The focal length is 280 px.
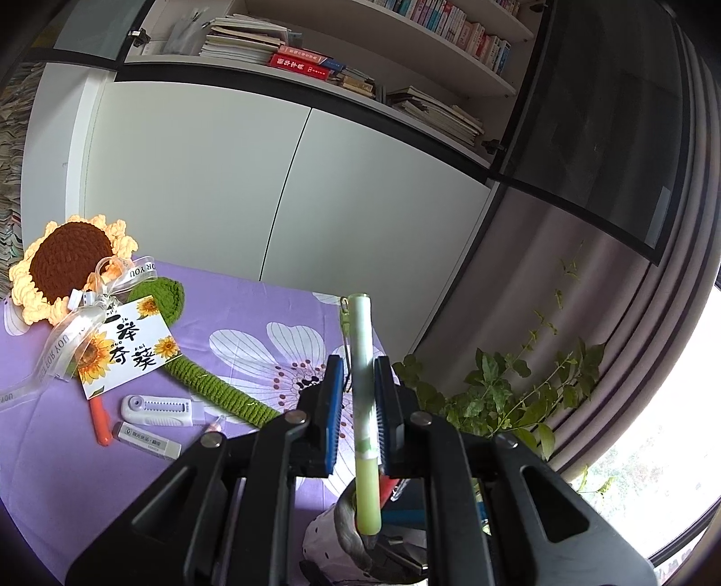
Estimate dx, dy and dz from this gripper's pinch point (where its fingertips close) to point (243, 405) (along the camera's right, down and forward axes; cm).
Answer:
(-10.1, 6.0, 7.7)

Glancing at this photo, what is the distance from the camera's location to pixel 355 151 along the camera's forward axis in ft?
1.770

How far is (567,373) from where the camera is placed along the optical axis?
17.77 inches

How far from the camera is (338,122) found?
0.497 meters

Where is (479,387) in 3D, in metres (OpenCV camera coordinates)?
(0.221, 0.176, 0.468)

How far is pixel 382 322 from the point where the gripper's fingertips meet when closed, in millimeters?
695

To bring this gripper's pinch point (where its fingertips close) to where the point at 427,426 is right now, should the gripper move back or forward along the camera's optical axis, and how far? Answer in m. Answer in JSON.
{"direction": "back", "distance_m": 0.056}

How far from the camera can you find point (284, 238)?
0.604m

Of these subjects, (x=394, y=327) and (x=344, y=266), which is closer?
(x=344, y=266)

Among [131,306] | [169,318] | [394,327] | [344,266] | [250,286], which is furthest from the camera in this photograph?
[394,327]

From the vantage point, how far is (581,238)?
0.481m

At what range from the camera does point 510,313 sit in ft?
2.157

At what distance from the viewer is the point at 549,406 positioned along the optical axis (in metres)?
0.453

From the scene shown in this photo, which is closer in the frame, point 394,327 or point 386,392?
point 386,392

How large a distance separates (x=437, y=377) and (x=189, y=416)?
808 millimetres

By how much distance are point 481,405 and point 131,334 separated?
525 millimetres

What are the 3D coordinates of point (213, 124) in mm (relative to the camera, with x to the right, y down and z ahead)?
(-298, -342, 420)

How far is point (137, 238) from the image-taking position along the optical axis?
0.482m

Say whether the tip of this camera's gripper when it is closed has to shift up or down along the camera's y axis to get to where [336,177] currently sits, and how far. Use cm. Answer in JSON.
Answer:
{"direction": "up", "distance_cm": 28.8}

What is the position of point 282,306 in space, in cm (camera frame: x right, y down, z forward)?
(-11.5, 1.7, 39.2)

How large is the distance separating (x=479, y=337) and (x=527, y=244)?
0.972ft

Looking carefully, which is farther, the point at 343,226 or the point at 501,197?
the point at 501,197

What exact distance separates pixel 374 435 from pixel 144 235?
665 mm

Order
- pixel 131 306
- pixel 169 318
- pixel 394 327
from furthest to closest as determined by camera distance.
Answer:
pixel 394 327 > pixel 169 318 > pixel 131 306

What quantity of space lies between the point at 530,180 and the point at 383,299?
521mm

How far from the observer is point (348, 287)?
2.373 feet

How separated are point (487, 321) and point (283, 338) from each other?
1.961 feet
